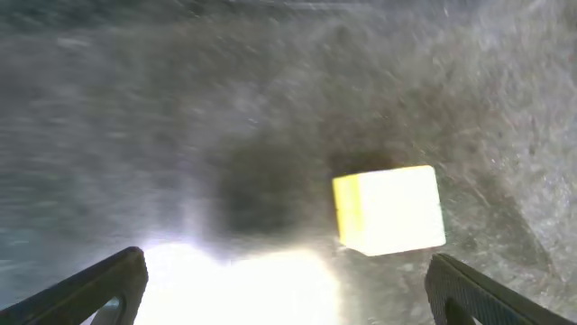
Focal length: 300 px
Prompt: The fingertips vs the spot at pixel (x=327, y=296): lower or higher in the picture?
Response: Higher.

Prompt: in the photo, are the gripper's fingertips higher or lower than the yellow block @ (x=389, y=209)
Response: Lower.

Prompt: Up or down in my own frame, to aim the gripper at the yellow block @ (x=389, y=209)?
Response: Down.

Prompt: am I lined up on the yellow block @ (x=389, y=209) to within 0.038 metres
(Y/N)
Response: N.

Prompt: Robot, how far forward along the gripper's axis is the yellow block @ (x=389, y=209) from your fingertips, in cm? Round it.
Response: 7 centimetres.

